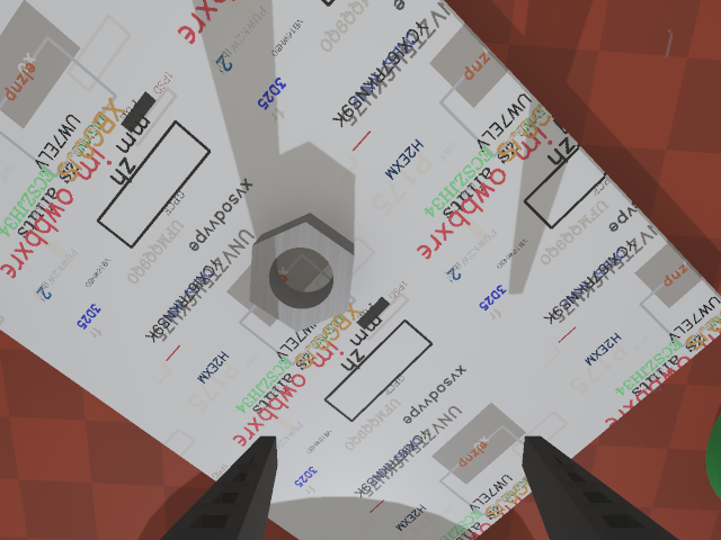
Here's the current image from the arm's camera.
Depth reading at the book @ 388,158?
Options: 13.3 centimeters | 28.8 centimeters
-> 13.3 centimeters
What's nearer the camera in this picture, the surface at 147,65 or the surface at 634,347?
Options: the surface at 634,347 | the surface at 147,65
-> the surface at 147,65
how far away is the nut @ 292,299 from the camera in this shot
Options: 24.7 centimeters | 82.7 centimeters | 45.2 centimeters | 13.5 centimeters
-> 13.5 centimeters
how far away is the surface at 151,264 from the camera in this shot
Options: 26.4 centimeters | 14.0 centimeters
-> 14.0 centimeters
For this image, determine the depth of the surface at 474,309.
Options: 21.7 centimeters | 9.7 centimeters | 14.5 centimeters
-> 14.5 centimeters
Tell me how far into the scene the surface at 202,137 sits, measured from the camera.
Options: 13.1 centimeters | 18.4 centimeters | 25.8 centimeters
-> 13.1 centimeters
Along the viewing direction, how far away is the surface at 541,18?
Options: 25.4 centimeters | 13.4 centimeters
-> 13.4 centimeters
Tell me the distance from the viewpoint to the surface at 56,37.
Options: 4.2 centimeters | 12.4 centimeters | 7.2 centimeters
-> 12.4 centimeters
